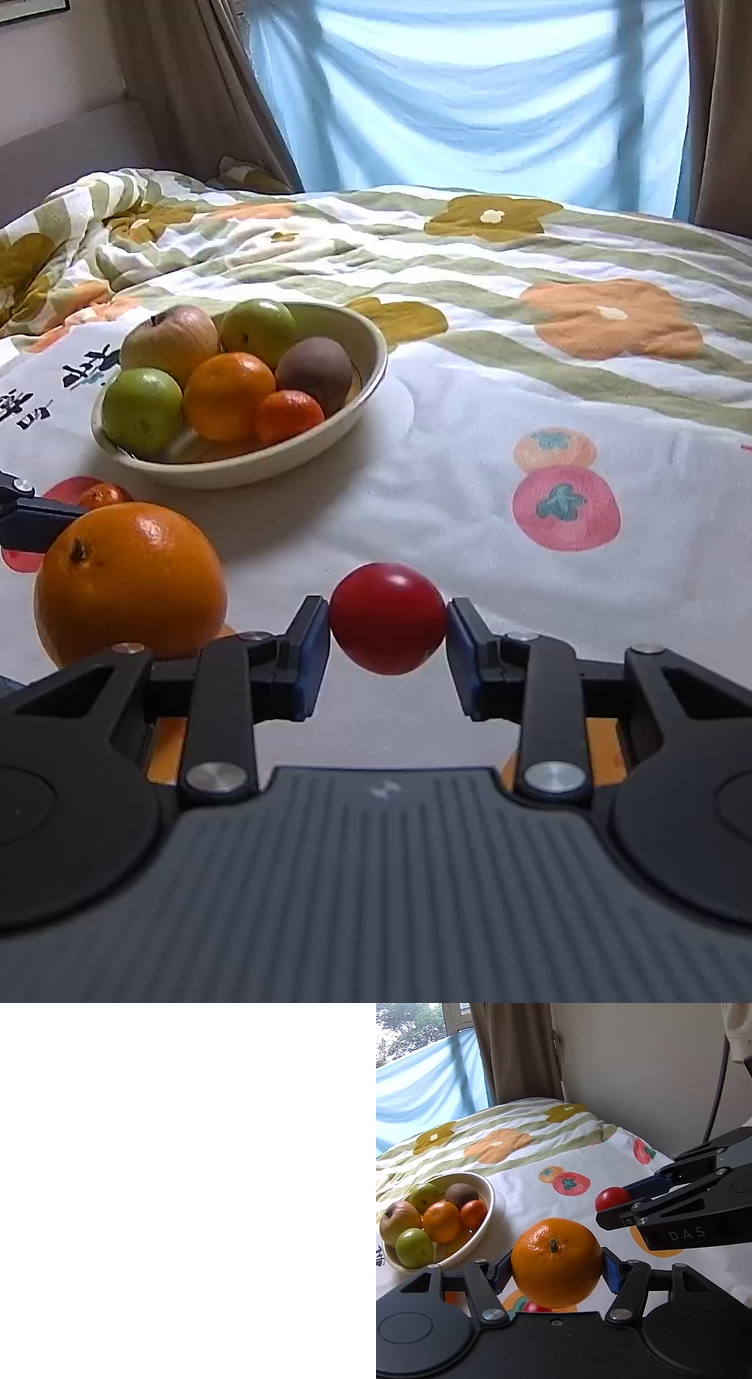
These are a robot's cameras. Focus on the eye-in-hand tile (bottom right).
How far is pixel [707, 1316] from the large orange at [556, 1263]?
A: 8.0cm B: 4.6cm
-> A: 8.0cm
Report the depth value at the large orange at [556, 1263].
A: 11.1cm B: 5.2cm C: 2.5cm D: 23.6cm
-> A: 11.1cm
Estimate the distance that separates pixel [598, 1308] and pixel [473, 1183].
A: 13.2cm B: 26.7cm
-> B: 26.7cm
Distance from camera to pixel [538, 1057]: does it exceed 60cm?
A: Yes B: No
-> A: Yes
